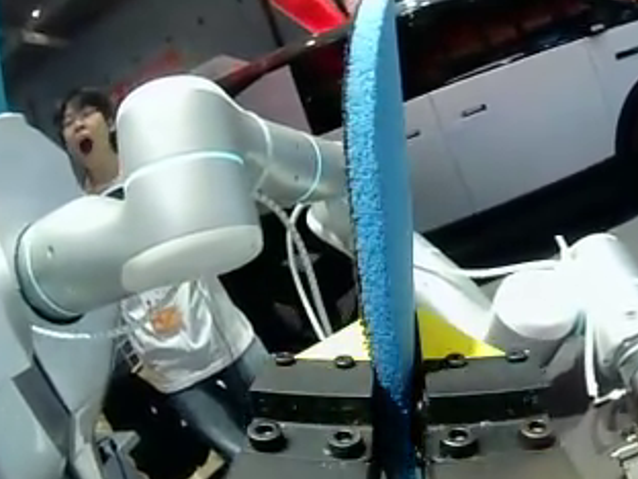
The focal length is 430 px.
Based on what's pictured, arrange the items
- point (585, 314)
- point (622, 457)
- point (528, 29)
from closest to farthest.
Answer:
point (622, 457), point (585, 314), point (528, 29)

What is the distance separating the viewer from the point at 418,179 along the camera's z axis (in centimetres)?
258.8

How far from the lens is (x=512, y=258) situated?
259.5cm

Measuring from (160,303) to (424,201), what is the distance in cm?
182.6

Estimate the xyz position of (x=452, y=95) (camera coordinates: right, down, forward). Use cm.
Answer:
(79.2, -85.6, 239.8)

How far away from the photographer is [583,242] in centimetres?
48.5

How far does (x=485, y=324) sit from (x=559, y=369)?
7.17 inches

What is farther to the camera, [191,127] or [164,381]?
[164,381]

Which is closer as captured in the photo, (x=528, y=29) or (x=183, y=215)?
(x=183, y=215)

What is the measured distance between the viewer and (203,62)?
571.2 centimetres

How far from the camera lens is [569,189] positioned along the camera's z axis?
7.822ft

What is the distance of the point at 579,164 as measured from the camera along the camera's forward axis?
2.320 m

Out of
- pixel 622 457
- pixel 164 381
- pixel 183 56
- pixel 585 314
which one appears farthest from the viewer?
pixel 183 56

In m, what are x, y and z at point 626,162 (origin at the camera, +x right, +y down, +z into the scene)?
(1.942, -0.421, 2.229)

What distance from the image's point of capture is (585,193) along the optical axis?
2.363m

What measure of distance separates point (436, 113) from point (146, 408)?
2244mm

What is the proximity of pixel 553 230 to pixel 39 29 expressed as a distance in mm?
7663

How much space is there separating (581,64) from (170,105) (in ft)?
8.715

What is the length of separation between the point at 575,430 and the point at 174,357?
3.639 feet

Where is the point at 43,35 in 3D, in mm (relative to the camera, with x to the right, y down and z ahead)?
(-4830, -3015, 5665)

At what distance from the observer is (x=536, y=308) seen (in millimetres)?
432

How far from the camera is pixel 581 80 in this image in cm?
217.6

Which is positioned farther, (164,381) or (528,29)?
(528,29)
